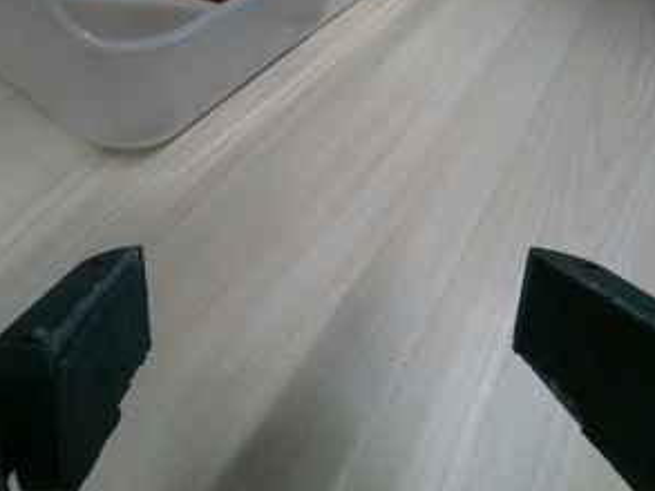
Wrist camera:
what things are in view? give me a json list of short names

["translucent plastic container", "light wood-grain surface", "left gripper finger", "right gripper finger"]

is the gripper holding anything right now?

no, nothing

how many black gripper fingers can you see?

there are two black gripper fingers.

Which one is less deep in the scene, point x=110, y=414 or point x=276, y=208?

Point x=110, y=414, it seems.

